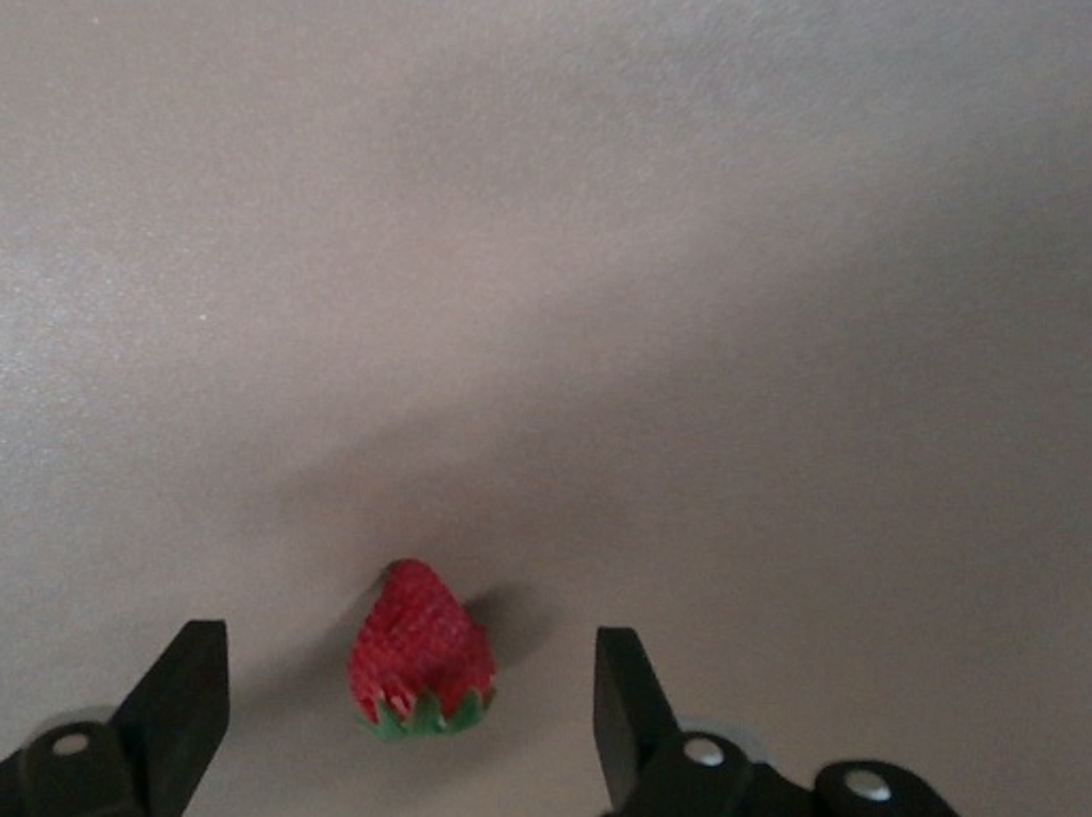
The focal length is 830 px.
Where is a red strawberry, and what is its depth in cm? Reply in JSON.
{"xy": [420, 664], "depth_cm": 17.3}
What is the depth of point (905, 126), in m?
0.179
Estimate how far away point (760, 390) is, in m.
0.188
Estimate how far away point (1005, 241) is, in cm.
18.5
